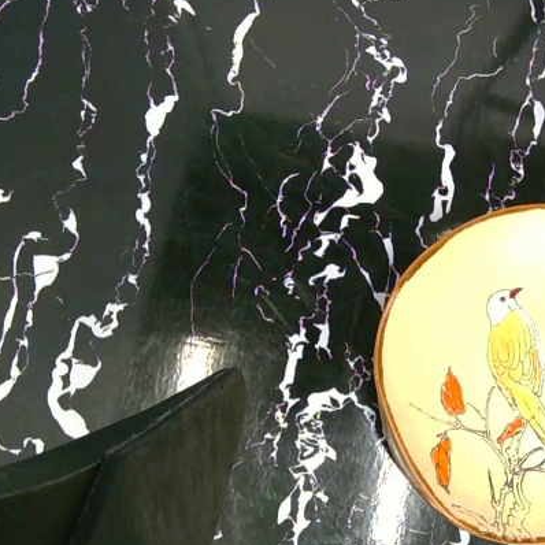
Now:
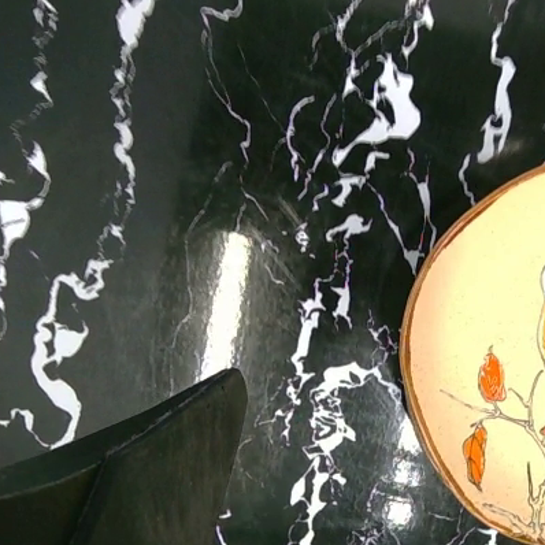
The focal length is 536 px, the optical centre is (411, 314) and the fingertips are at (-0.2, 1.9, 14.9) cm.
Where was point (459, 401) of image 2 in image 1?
[426, 414]
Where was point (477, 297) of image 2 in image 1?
[435, 324]
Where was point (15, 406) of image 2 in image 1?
[28, 435]
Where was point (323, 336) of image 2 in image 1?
[307, 365]
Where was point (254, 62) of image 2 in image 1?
[251, 147]
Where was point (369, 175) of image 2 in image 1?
[343, 233]
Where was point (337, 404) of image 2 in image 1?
[319, 426]
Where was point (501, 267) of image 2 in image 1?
[454, 299]
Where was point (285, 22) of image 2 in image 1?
[276, 119]
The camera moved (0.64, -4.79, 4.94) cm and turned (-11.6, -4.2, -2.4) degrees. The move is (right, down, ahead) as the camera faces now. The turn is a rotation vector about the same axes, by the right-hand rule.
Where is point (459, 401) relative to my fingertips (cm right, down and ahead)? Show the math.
Same point in image 1: (426, 414)
Lens distortion: small
With the camera's turn undone = (426, 414) rotated by (11.6, 4.2, 2.4) degrees = (463, 306)
Shift in y = 306 − 401 = -95 px
Pixels from centre = 306 − 314 = -8 px
Depth = (focal length × move down − pixels from centre × move ahead) ÷ shift = (536 × (-4.79) − (-8) × 4.94) ÷ (-95) = (-2567.44 − (-39.52)) ÷ (-95) = -2527.92 ÷ (-95) = 26.6 cm
Right of the camera = (x − centre x) × depth ÷ focal length = (459 − 411) × 26.6 ÷ 536 = 2.4 cm
Down from the camera = (y − centre y) × depth ÷ focal length = (401 − 314) × 26.6 ÷ 536 = 4.3 cm
From the fingertips = (right, down, depth) − fingertips = (2.4, 4.3, 26.6) − (-0.2, 1.9, 14.9) = (2.6, 2.4, 11.7) cm
Would closing now pinch that exact spot? no
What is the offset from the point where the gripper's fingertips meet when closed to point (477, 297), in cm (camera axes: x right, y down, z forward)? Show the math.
Same point in image 1: (435, 324)
Lens distortion: small
With the camera's turn undone = (435, 324) rotated by (11.6, 4.2, 2.4) degrees = (477, 216)
Shift in y = 216 − 297 = -81 px
Pixels from centre = 216 − 314 = -98 px
Depth = (focal length × move down − pixels from centre × move ahead) ÷ shift = (536 × (-4.79) − (-98) × 4.94) ÷ (-81) = (-2567.44 − (-484.12)) ÷ (-81) = -2083.32 ÷ (-81) = 25.7 cm
Right of the camera = (x − centre x) × depth ÷ focal length = (477 − 411) × 25.7 ÷ 536 = 3.2 cm
Down from the camera = (y − centre y) × depth ÷ focal length = (297 − 314) × 25.7 ÷ 536 = -0.8 cm
From the fingertips = (right, down, depth) − fingertips = (3.2, -0.8, 25.7) − (-0.2, 1.9, 14.9) = (3.4, -2.7, 10.8) cm
Would closing now pinch that exact spot? no
